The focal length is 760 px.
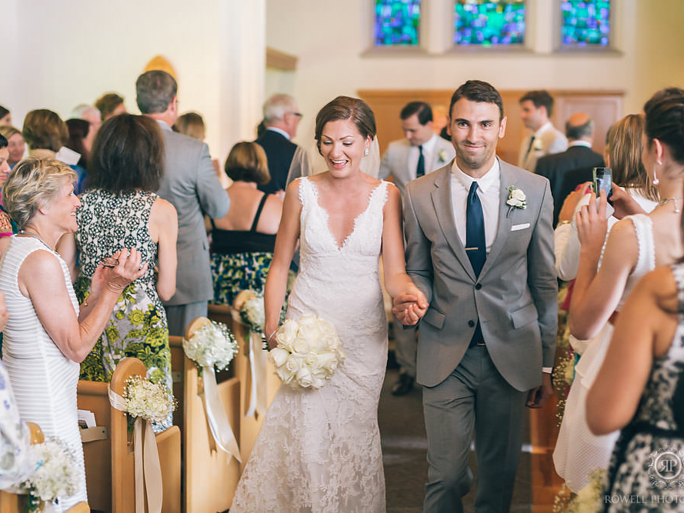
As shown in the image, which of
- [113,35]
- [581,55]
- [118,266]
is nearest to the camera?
[118,266]

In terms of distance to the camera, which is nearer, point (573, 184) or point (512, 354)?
point (512, 354)

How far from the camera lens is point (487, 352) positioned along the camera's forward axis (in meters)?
2.97

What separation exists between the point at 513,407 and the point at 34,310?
5.93 feet

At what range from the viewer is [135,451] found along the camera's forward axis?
2.83 m

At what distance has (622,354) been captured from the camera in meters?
1.63

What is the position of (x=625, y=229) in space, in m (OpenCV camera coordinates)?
(0.78, -0.07, 2.08)

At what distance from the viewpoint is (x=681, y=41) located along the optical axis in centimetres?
1213

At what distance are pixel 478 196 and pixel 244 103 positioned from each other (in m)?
5.29

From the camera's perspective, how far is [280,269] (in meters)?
3.20

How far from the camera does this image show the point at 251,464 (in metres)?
3.22

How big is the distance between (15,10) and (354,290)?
23.0 ft

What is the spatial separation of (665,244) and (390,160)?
4740 mm

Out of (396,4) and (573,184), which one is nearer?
(573,184)

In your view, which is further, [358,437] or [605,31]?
[605,31]

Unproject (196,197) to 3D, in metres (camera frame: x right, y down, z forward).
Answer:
(-0.82, -0.34, 4.33)

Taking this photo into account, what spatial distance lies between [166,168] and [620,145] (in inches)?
92.8

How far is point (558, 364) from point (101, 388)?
8.35 ft

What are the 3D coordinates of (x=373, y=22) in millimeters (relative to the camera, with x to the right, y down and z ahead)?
(543, -4020, 13070)

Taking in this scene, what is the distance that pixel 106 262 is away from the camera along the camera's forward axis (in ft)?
9.21

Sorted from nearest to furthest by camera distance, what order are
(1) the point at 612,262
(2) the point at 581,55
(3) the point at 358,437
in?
(1) the point at 612,262, (3) the point at 358,437, (2) the point at 581,55

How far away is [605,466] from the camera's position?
247 cm

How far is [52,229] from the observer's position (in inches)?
104
